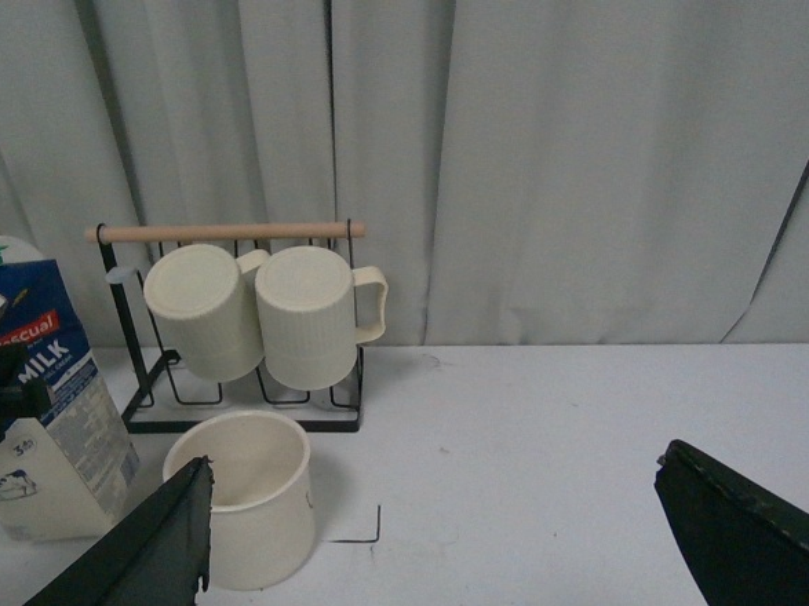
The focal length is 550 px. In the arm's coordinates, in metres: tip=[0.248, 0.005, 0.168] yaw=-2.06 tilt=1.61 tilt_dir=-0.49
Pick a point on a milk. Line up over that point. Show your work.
Milk: pixel (58, 429)
Going straight down, the gripper lands: below the picture
Gap right in the picture: about -0.207 m
Gap up in the picture: about 0.198 m
Picture right, in the arm's axes = (cos(yaw), sin(yaw)) = (cos(-2.06), sin(-2.06)) = (-0.470, -0.883)
Picture up, in the arm's axes = (-sin(yaw), cos(yaw)) = (0.883, -0.470)
Move = gap right * picture right + gap up * picture up = -0.207 * (-0.470, -0.883) + 0.198 * (0.883, -0.470) = (0.272, 0.090) m
New position = tip + move = (0.248, 0.005) + (0.272, 0.090) = (0.520, 0.095) m
Distance to move = sqrt(0.272^2 + 0.090^2) = 0.287 m
Lined up before the move (within 0.02 m)? 0.287 >= 0.02, so no
